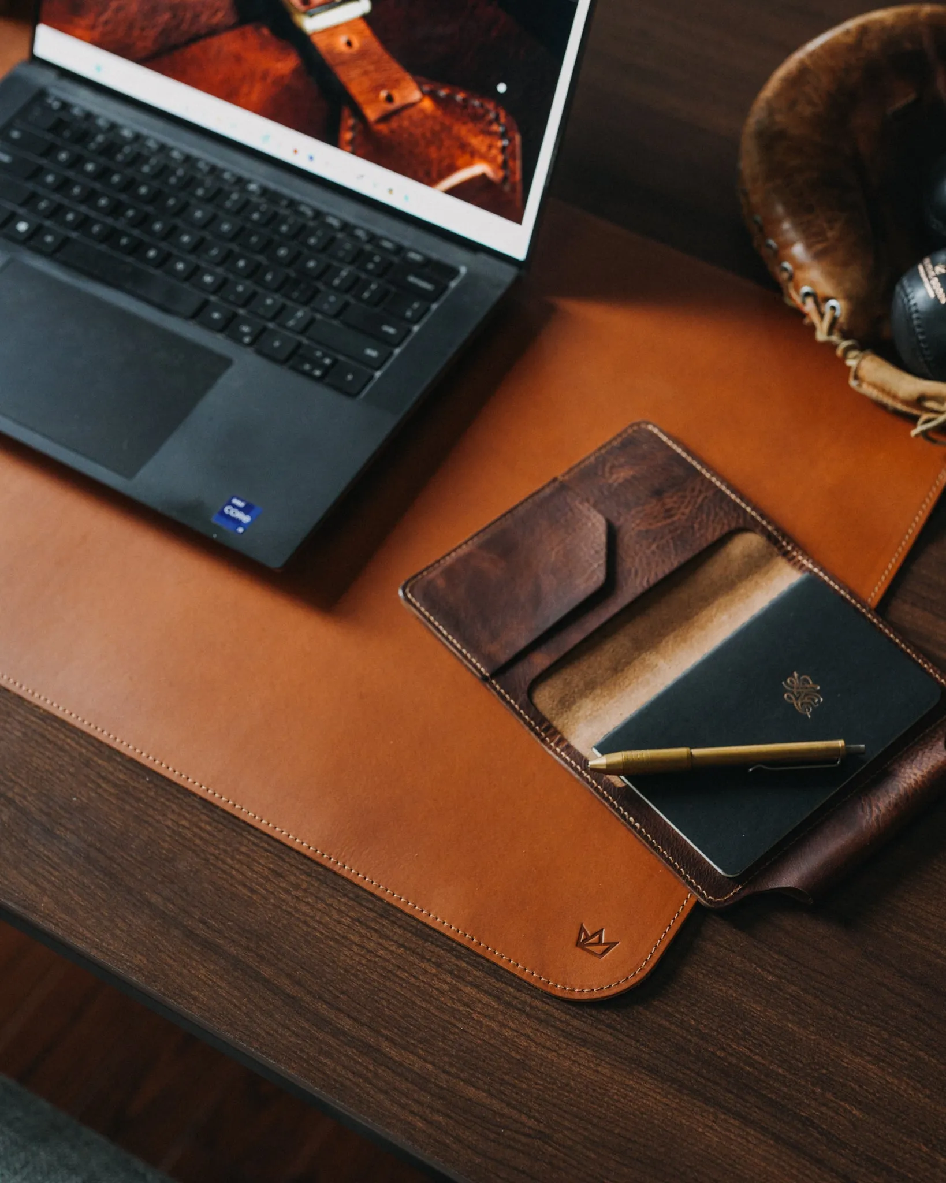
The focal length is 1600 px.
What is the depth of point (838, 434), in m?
0.926
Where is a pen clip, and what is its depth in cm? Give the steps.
Position in the image: (792, 767)
Edges: (749, 769), (840, 763)
Apparent size = sqrt((840 - 749)^2 + (769 - 763)^2) = 91 px
Real size: about 4.6 cm
Depth = focal length * real size / apparent size = 1600 * 4.6 / 91 = 80.9 cm
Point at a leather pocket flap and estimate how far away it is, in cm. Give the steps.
Position in the image: (517, 575)
Edges: (441, 629), (600, 513)
Apparent size = sqrt((600 - 441)^2 + (629 - 513)^2) = 197 px
Real size: about 10.6 cm
Depth = focal length * real size / apparent size = 1600 * 10.6 / 197 = 86.1 cm
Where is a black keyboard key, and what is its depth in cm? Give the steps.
Position in the image: (131, 278)
Edges: (63, 249), (200, 308)
Apparent size = sqrt((200 - 63)^2 + (308 - 249)^2) = 149 px
Real size: about 8.8 cm
Depth = focal length * real size / apparent size = 1600 * 8.8 / 149 = 94.5 cm
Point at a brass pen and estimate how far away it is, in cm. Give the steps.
Position in the image: (723, 756)
Edges: (588, 763), (862, 749)
Apparent size = sqrt((862 - 588)^2 + (763 - 749)^2) = 274 px
Real size: about 13.7 cm
Depth = focal length * real size / apparent size = 1600 * 13.7 / 274 = 80.0 cm
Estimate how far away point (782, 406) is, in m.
0.936
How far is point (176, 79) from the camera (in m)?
0.972
